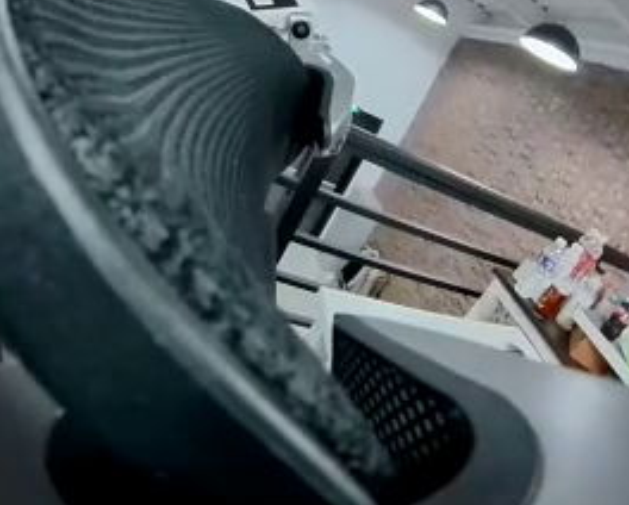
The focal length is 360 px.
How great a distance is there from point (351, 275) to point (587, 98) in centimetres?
441.8

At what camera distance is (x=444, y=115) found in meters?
5.63

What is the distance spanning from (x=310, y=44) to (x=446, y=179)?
0.92 m

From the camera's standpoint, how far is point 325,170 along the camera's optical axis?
41.44 inches

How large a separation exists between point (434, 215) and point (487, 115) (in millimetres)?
1684

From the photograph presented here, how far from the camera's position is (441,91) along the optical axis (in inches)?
228.92

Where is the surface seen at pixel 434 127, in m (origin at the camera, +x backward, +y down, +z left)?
(-5.798, -2.092, -2.126)

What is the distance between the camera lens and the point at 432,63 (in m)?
5.76

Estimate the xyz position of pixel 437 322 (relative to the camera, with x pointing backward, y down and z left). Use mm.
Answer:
(-839, 170, -281)

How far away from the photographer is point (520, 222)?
4.060ft

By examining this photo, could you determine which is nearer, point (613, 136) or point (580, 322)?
point (580, 322)

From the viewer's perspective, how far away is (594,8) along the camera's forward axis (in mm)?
2808

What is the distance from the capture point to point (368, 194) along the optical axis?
7.37 meters

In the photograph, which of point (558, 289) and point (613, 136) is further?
point (613, 136)

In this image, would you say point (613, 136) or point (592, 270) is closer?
point (592, 270)

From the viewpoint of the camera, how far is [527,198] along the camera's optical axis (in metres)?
3.78

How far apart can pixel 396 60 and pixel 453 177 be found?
5652 mm

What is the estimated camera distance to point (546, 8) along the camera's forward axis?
363.5 centimetres

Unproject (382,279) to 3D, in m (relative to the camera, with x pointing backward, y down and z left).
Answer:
(-6.071, 0.473, -1.120)

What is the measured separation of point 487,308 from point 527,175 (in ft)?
10.87

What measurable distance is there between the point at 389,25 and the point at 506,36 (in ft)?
6.60
